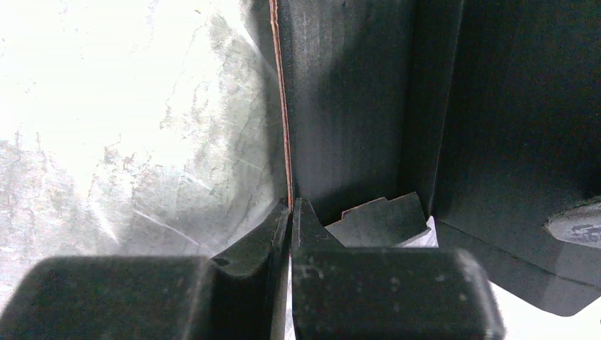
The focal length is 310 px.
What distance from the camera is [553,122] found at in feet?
0.376

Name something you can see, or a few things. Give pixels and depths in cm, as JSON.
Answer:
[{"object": "box wall", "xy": [347, 106], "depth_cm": 14.4}]

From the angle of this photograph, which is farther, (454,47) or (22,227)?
(454,47)

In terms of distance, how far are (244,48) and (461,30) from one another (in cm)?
9.2

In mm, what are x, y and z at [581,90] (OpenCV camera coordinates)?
(96, -27, 106)

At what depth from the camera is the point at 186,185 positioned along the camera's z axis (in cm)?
12.6

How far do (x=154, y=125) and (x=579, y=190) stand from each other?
6.29 inches

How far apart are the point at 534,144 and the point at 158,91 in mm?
145

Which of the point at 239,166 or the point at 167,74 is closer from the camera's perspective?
the point at 167,74

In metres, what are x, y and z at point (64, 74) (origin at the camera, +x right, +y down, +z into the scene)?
(-0.075, -0.029, 0.094)

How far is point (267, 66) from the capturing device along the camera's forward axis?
0.126m

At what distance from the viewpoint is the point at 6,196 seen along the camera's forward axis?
97 millimetres

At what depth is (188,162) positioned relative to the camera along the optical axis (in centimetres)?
12.3

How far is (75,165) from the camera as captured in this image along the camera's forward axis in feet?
0.340

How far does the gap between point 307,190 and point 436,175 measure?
0.069 m

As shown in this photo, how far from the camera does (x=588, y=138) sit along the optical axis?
109 mm

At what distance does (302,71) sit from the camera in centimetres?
12.9

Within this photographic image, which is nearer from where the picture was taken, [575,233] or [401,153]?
[575,233]
